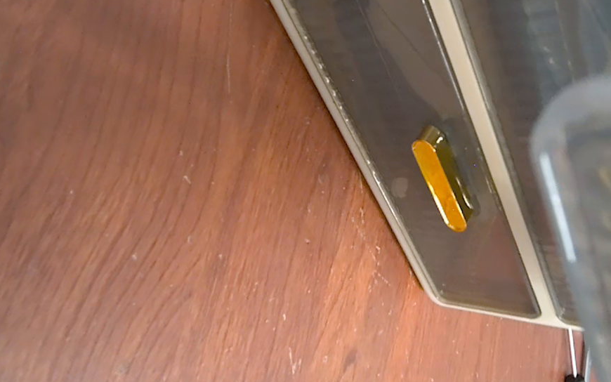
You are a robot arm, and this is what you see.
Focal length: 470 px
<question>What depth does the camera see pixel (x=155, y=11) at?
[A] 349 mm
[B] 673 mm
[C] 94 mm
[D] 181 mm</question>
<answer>[D]</answer>
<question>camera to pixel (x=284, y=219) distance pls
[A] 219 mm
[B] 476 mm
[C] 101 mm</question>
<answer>[A]</answer>
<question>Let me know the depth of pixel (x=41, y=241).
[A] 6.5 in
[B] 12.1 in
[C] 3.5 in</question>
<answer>[A]</answer>
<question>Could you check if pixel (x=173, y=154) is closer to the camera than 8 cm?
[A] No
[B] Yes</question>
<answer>[A]</answer>
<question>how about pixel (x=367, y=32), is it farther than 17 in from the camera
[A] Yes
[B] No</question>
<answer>[B]</answer>
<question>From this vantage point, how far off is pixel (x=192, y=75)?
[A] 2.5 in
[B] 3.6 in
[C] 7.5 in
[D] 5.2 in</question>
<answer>[C]</answer>
